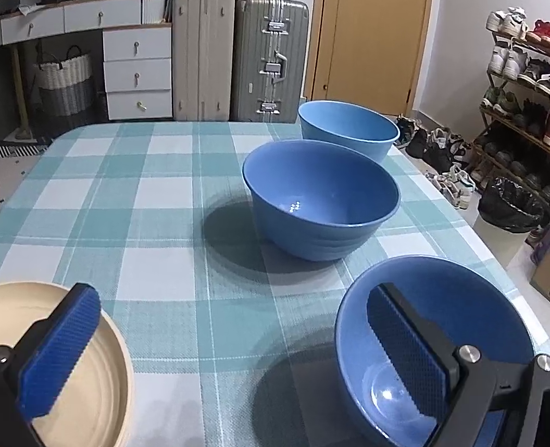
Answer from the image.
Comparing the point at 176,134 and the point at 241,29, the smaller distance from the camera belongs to the point at 176,134.
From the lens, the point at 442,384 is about 2.7 in away.
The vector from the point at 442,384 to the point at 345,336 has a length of 5.2 in.
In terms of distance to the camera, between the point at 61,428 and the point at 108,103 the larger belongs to the point at 108,103.
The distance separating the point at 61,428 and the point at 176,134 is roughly 20.6 in.
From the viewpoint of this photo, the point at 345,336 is 7.8 in away.
